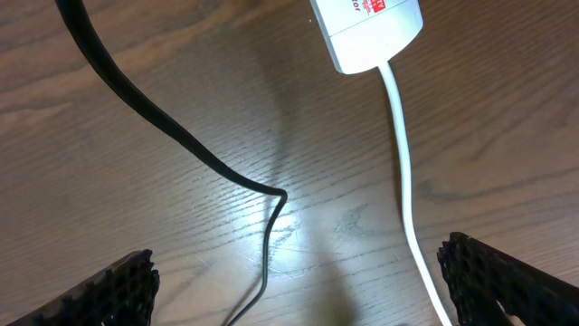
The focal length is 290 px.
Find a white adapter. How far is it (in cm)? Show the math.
Pixel: (371, 27)
Opposite edges: (324, 37), (414, 37)
Span in pixels = 414 - 324 = 90 px
Actual span ≈ 6.1 cm
Depth = focal length · actual span / span in pixels = 290 · 6.1 / 90 = 19.7 cm
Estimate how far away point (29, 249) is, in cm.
27.1
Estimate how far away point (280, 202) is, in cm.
26.3
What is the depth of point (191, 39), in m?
0.214
